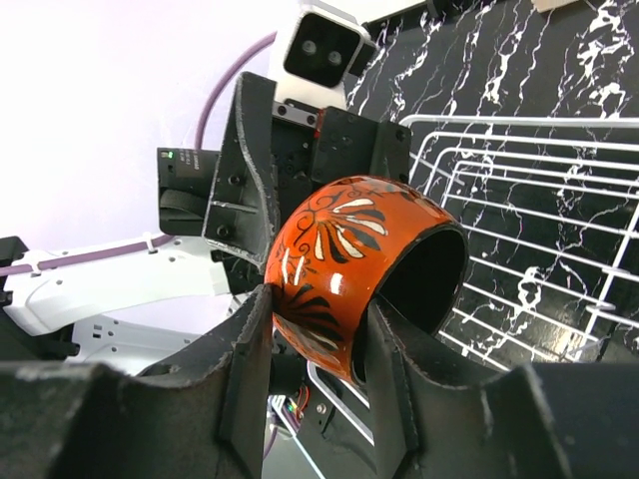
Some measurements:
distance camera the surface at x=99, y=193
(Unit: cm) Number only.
67.8

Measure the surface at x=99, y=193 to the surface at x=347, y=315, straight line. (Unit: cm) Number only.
69.4

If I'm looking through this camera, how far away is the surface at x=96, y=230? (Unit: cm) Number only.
69.3

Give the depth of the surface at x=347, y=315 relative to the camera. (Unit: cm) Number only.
12.2

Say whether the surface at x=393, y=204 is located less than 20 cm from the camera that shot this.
Yes.

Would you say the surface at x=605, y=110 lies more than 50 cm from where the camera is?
No.

